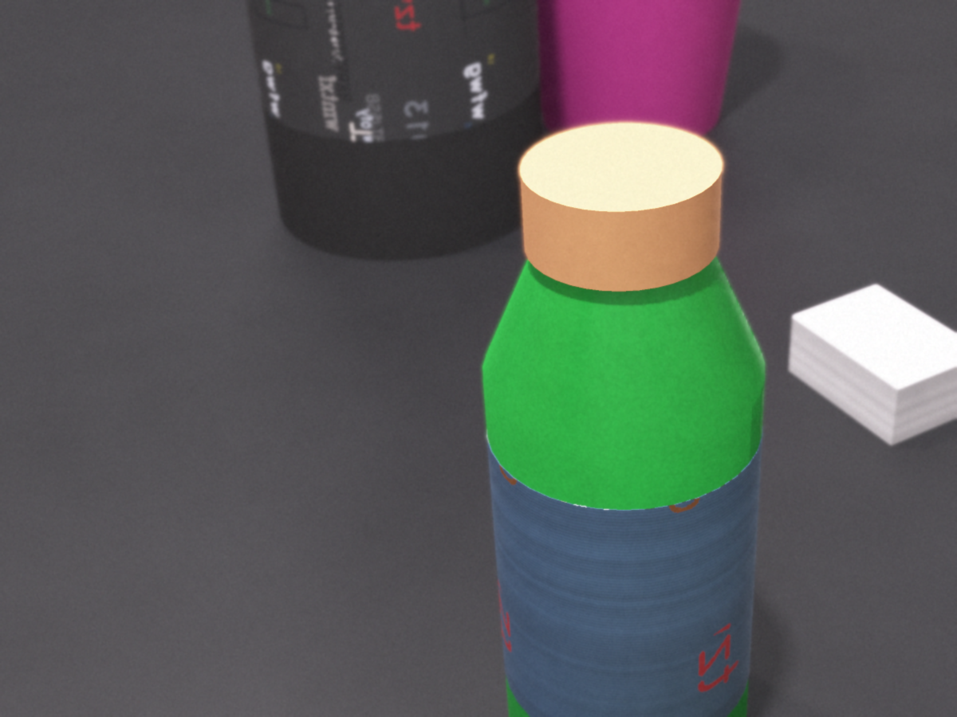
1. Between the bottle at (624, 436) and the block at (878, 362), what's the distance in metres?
Straight line: 0.149 m.
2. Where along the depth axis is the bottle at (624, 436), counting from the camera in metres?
Close to 0.211 m.
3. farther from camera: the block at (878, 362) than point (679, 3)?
Nope.
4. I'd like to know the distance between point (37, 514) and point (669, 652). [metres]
My estimate is 0.173 m.
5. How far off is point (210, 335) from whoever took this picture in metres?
Around 0.402 m.
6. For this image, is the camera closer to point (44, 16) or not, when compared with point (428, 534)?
Nope.
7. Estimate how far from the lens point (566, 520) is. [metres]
It's about 0.222 m away.
